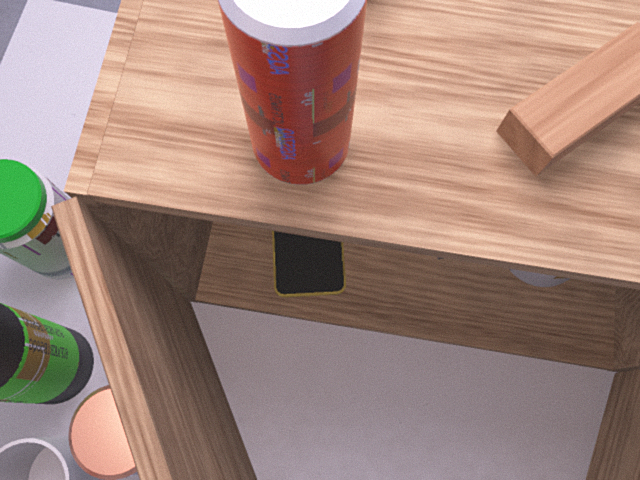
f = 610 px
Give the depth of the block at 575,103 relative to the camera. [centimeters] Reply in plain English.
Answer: The depth is 31.2 centimetres.
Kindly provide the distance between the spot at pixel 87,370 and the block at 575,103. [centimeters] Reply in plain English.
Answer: About 49.5 centimetres, straight-line.
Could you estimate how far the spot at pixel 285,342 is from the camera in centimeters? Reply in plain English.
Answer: Its depth is about 61.5 centimetres.
